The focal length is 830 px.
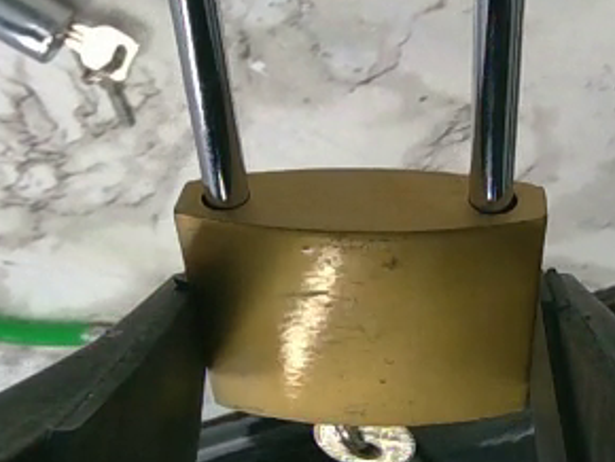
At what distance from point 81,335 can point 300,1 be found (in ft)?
0.93

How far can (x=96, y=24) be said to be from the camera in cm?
30.6

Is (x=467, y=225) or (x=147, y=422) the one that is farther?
(x=467, y=225)

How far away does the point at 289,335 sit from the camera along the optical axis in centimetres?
13.6

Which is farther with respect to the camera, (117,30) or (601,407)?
(117,30)

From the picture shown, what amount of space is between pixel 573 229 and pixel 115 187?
0.655 feet

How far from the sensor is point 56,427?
88 mm

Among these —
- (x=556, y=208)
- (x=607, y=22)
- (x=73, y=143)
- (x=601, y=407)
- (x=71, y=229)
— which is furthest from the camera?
(x=71, y=229)

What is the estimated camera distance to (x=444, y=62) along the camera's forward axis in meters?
0.28

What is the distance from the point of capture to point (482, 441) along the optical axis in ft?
1.60

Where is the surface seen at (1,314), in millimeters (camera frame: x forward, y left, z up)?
(507, 174, -47)

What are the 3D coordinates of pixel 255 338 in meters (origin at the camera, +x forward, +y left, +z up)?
(0.138, 0.008, -0.017)

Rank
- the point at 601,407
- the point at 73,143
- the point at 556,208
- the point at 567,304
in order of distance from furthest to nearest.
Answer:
the point at 73,143, the point at 556,208, the point at 567,304, the point at 601,407

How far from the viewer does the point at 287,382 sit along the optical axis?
143 mm

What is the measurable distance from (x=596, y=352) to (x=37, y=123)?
11.92 inches

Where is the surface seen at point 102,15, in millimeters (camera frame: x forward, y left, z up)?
(302, 72, 77)

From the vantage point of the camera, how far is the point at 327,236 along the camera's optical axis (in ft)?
0.40

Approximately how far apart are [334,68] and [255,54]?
0.093ft

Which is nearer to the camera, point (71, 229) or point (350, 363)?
point (350, 363)

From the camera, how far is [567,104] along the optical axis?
279mm

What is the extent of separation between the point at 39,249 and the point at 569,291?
35.6 cm

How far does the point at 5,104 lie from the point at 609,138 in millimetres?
241

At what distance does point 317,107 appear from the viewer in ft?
1.02
